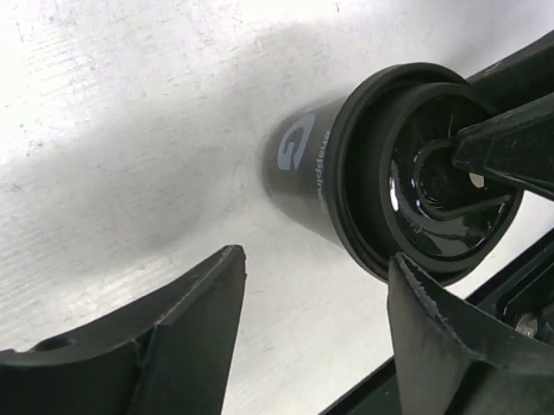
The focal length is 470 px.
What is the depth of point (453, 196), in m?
0.18
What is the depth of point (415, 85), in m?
0.18
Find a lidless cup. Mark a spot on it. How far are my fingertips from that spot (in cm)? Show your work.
Where the fingertips would meet: at (314, 260), depth ≈ 14.9 cm
Lidless cup: at (358, 168), depth ≈ 16.4 cm
Ahead = object depth − fingertip depth = 16.4 − 14.9 = 1.5 cm
Right of the fingertips ≈ 1.5 cm
Down from the fingertips ≈ -3.0 cm
Straight-line distance = √(ahead² + right² + down²) = √(1.5² + 1.5² + (-3.0)²) = 3.7 cm
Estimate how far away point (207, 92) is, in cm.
23.0
